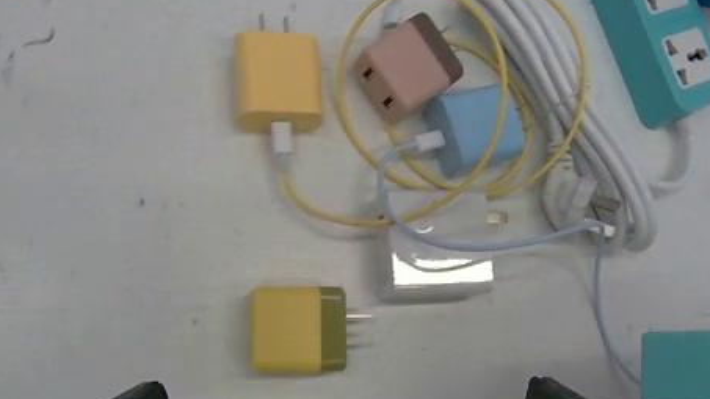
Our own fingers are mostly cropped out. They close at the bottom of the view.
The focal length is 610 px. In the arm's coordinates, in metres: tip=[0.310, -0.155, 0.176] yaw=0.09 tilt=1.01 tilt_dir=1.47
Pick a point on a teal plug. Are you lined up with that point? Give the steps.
Teal plug: pixel (696, 370)
Spot straight below the gripper: (266, 381)
Gap right in the picture ≈ 0.169 m
Gap up in the picture ≈ 0.005 m
Picture right, in the arm's axes = (cos(yaw), sin(yaw)) = (cos(0.09), sin(0.09)) = (0.996, 0.090)
Picture up, in the arm's axes = (-sin(yaw), cos(yaw)) = (-0.090, 0.996)
Move = gap right × picture right + gap up × picture up = 0.169 × (0.996, 0.090) + 0.005 × (-0.090, 0.996) = (0.168, 0.020) m
Goal = tip + move = (0.310, -0.155) + (0.168, 0.020) = (0.478, -0.135) m
Distance to move = √(0.168² + 0.020²) = 0.169 m
Lined up (within 0.02 m)? 0.169 ≥ 0.02, so no
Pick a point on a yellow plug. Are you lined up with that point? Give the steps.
Yellow plug: pixel (279, 72)
Spot straight below the gripper: (266, 381)
Gap right in the picture ≈ -0.001 m
Gap up in the picture ≈ 0.149 m
Picture right, in the arm's axes = (cos(yaw), sin(yaw)) = (cos(0.09), sin(0.09)) = (0.996, 0.090)
Picture up, in the arm's axes = (-sin(yaw), cos(yaw)) = (-0.090, 0.996)
Move = gap right × picture right + gap up × picture up = -0.001 × (0.996, 0.090) + 0.149 × (-0.090, 0.996) = (-0.014, 0.148) m
Goal = tip + move = (0.310, -0.155) + (-0.014, 0.148) = (0.296, -0.007) m
Distance to move = √((-0.014)² + 0.148²) = 0.149 m
Lined up (within 0.02 m)? 0.149 ≥ 0.02, so no
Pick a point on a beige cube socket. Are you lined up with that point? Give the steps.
Beige cube socket: pixel (411, 64)
Spot straight below the gripper: (266, 381)
Gap right in the picture ≈ 0.066 m
Gap up in the picture ≈ 0.162 m
Picture right, in the arm's axes = (cos(yaw), sin(yaw)) = (cos(0.09), sin(0.09)) = (0.996, 0.090)
Picture up, in the arm's axes = (-sin(yaw), cos(yaw)) = (-0.090, 0.996)
Move = gap right × picture right + gap up × picture up = 0.066 × (0.996, 0.090) + 0.162 × (-0.090, 0.996) = (0.051, 0.167) m
Goal = tip + move = (0.310, -0.155) + (0.051, 0.167) = (0.361, 0.012) m
Distance to move = √(0.051² + 0.167²) = 0.175 m
Lined up (within 0.02 m)? 0.175 ≥ 0.02, so no
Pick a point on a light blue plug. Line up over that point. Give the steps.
Light blue plug: pixel (463, 115)
Spot straight below the gripper: (266, 381)
Gap right in the picture ≈ 0.097 m
Gap up in the picture ≈ 0.140 m
Picture right, in the arm's axes = (cos(yaw), sin(yaw)) = (cos(0.09), sin(0.09)) = (0.996, 0.090)
Picture up, in the arm's axes = (-sin(yaw), cos(yaw)) = (-0.090, 0.996)
Move = gap right × picture right + gap up × picture up = 0.097 × (0.996, 0.090) + 0.140 × (-0.090, 0.996) = (0.084, 0.148) m
Goal = tip + move = (0.310, -0.155) + (0.084, 0.148) = (0.394, -0.007) m
Distance to move = √(0.084² + 0.148²) = 0.170 m
Lined up before the move (within 0.02 m)? 0.170 ≥ 0.02, so no
